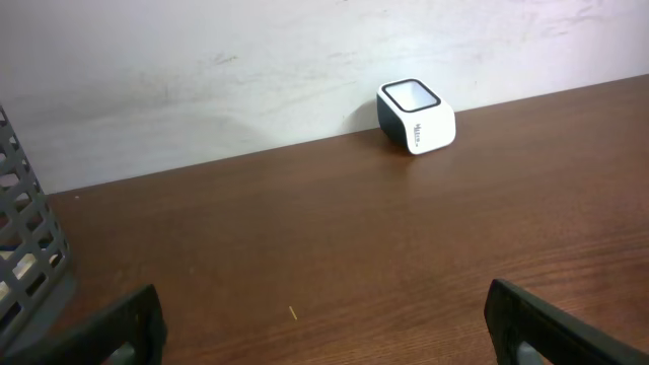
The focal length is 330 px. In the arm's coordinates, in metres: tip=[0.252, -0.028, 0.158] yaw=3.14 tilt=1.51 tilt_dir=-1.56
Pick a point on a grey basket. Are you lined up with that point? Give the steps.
Grey basket: pixel (37, 283)
Spot straight below the gripper: below the image
Offset right in the image ≈ -0.321 m
Offset up in the image ≈ 0.173 m
Image right, in the arm's axes = (cos(yaw), sin(yaw)) = (cos(3.14), sin(3.14)) = (-1.000, 0.002)
Image up, in the arm's axes = (-sin(yaw), cos(yaw)) = (-0.002, -1.000)
Move = offset right × image right + offset up × image up = -0.321 × (-1.000, 0.002) + 0.173 × (-0.002, -1.000) = (0.321, -0.174) m
Goal = tip + move = (0.252, -0.028) + (0.321, -0.174) = (0.573, -0.202) m
Length of the move = √(0.321² + (-0.174)²) = 0.365 m
Lined up (within 0.02 m)? 0.365 ≥ 0.02, so no
